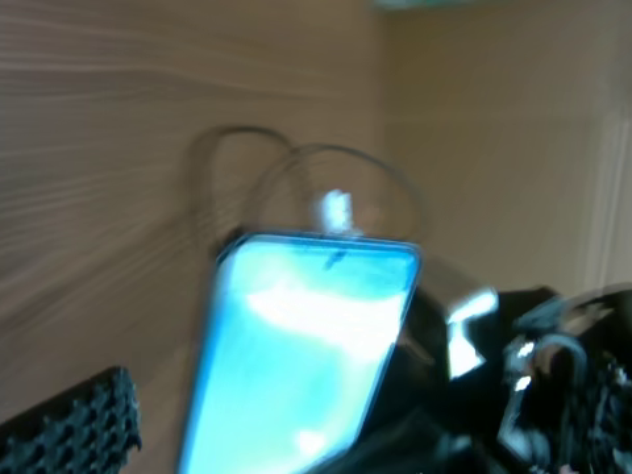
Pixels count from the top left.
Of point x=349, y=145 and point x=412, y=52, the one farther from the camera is point x=412, y=52.
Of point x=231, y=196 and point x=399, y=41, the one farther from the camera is point x=399, y=41.
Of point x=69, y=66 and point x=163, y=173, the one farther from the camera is point x=163, y=173.
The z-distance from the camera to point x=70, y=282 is 26.4 centimeters.
